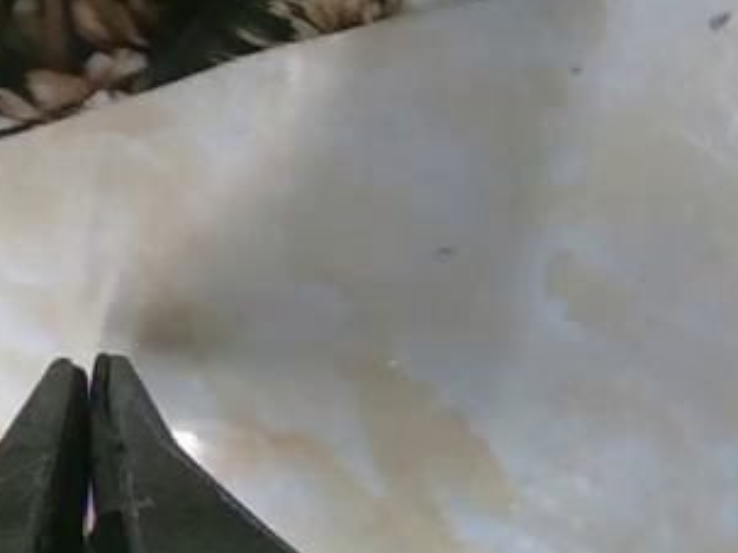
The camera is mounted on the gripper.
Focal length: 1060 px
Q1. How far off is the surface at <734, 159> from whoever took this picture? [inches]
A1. Estimated at 5 in.

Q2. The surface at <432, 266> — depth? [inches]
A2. Looks like 5 in.

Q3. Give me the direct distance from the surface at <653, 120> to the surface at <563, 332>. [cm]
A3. The distance is about 3 cm.

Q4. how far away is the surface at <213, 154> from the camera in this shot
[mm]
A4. It's roughly 137 mm from the lens.

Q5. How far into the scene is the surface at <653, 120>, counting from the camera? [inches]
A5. The camera is 5 in from the surface at <653, 120>.

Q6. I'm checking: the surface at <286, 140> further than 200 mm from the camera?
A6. No

